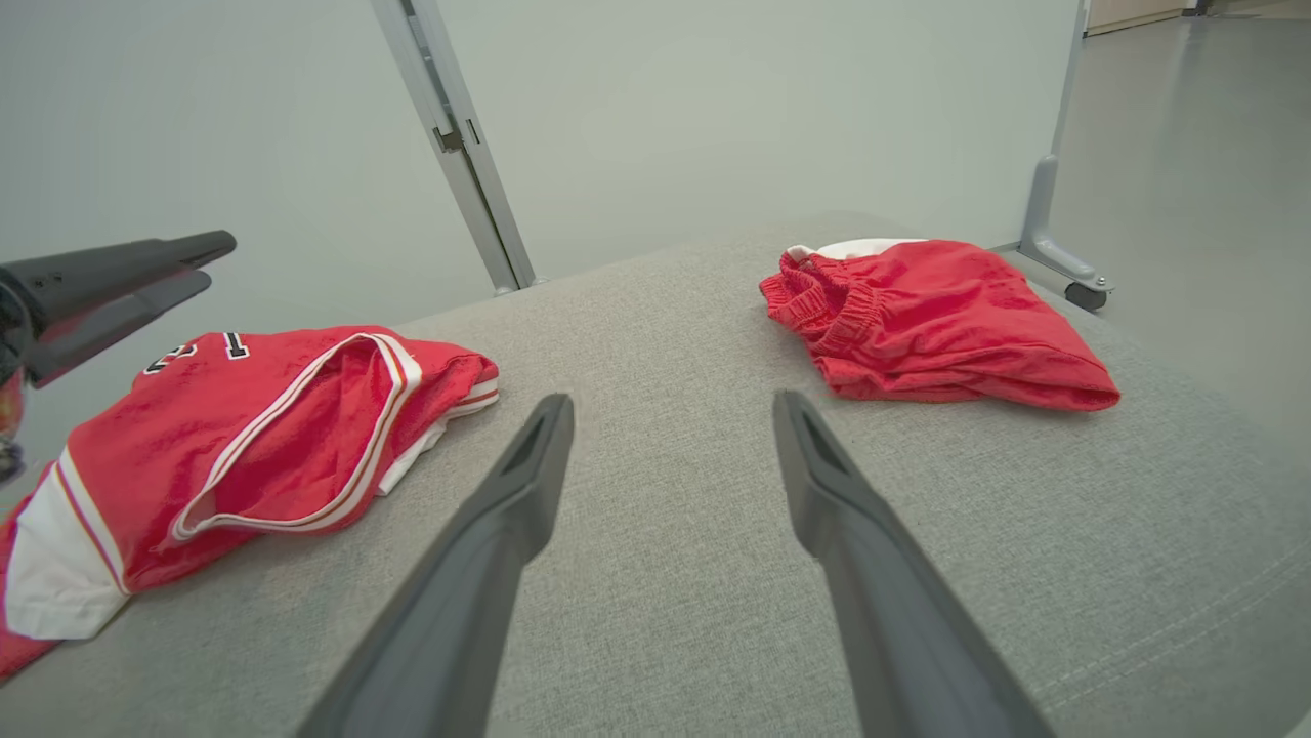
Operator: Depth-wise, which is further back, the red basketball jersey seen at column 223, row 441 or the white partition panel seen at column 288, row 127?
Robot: the white partition panel
